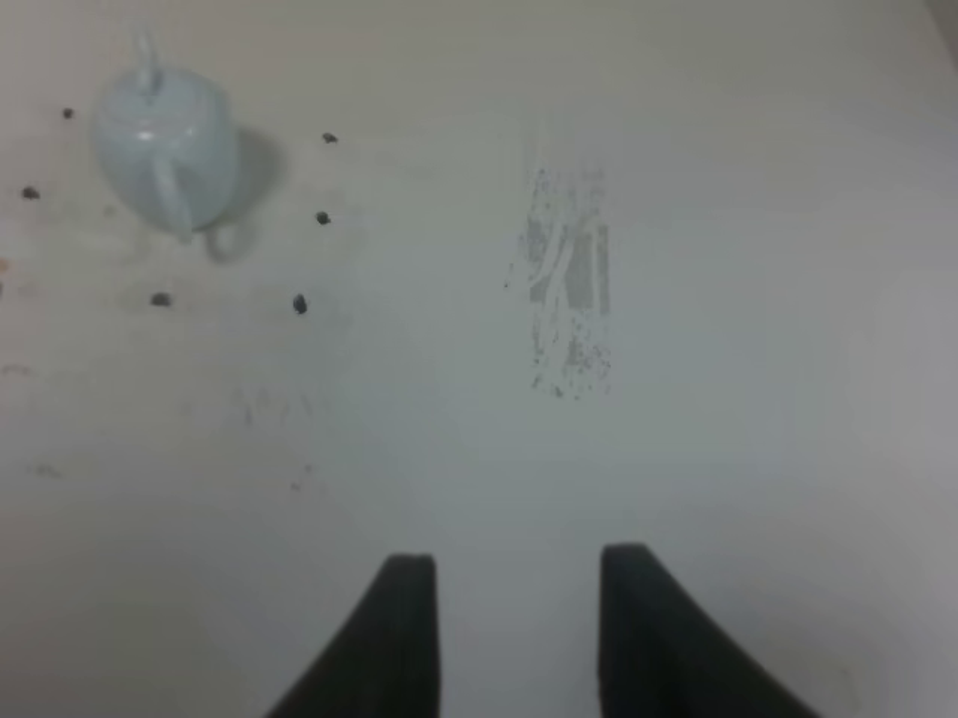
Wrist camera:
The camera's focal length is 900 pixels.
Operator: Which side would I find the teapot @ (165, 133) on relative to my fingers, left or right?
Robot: left
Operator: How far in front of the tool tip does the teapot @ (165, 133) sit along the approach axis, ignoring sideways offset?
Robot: 14 inches
